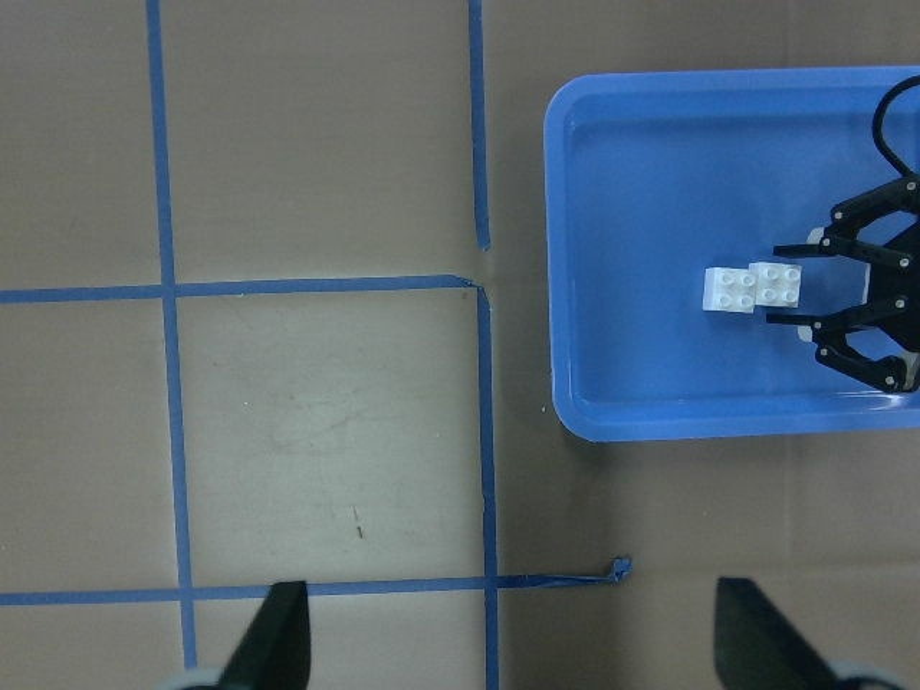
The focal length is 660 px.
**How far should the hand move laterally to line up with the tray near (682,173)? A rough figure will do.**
155 mm to the right.

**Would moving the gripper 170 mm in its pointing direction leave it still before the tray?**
Yes.

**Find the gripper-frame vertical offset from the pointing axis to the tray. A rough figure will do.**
153 mm up.

